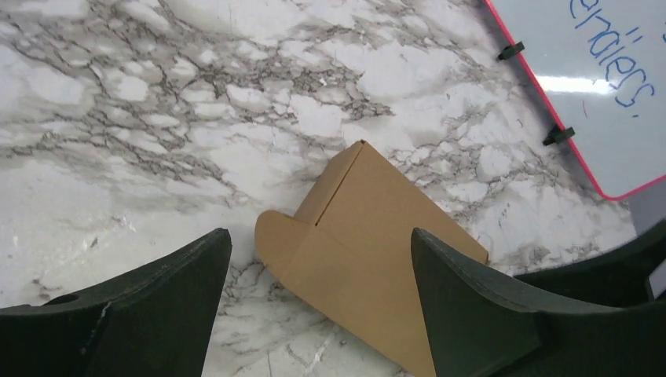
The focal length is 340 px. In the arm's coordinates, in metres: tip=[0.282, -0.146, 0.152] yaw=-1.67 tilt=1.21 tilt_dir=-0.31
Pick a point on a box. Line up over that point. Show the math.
Box: at (378, 260)
Where the gripper would land: (256, 254)
Gap right in the picture ≈ 0.098 m
Gap up in the picture ≈ 0.000 m
Picture right, in the arm's axes = (cos(yaw), sin(yaw)) = (cos(-1.67), sin(-1.67)) = (-0.099, -0.995)
Picture up, in the arm's axes = (-sin(yaw), cos(yaw)) = (0.995, -0.099)
Move = gap right × picture right + gap up × picture up = 0.098 × (-0.099, -0.995) + 0.000 × (0.995, -0.099) = (-0.010, -0.098) m
Target = tip + move = (0.282, -0.146) + (-0.010, -0.098) = (0.272, -0.244) m
Length of the move = √((-0.010)² + (-0.098)²) = 0.099 m
Lined up to begin with (within 0.02 m)? 0.099 ≥ 0.02, so no
